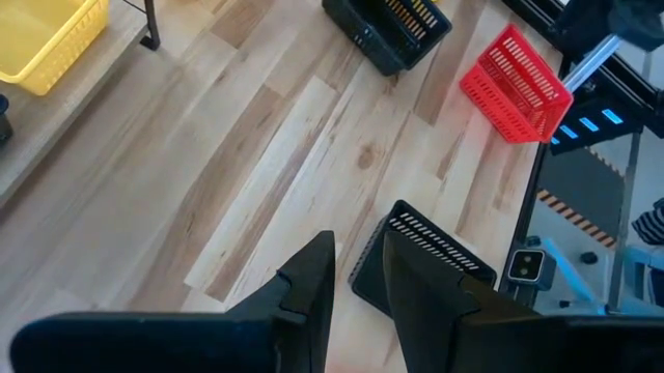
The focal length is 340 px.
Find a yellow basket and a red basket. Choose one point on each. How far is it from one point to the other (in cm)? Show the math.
Yellow basket: at (35, 37), depth ≈ 29.2 cm
Red basket: at (513, 86), depth ≈ 54.0 cm
Offset across the image ≈ 55.2 cm
Depth offset = 54.0 - 29.2 = 24.8 cm
Distance = √(offset across the image² + depth offset²) = √(55.2² + 24.8²) = 60.5 cm
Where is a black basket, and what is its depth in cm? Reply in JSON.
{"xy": [395, 29], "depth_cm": 46.6}
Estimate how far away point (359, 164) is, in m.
0.414
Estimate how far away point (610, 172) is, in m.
1.965
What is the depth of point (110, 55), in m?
0.295
